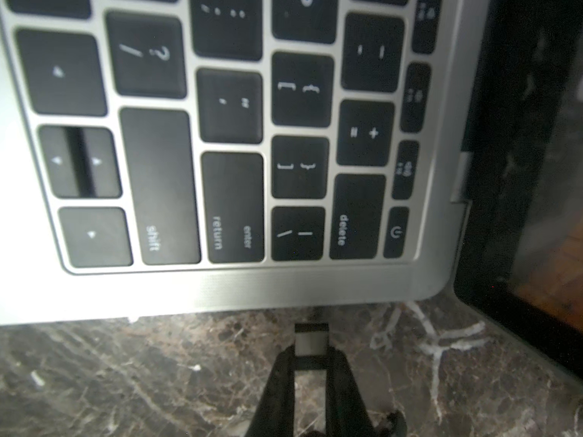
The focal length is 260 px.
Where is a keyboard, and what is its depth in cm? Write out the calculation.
Position in the image: (228, 114)
Edge pixels: (26, 126), (433, 126)
Apparent size = 433 − 26 = 407 px
Physical size ≈ 10.3 cm
Depth = focal length × physical size / apparent size = 260 × 10.3 / 407 = 6.6 cm
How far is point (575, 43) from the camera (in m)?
0.062
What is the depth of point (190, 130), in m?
0.064
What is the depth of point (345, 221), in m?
0.078
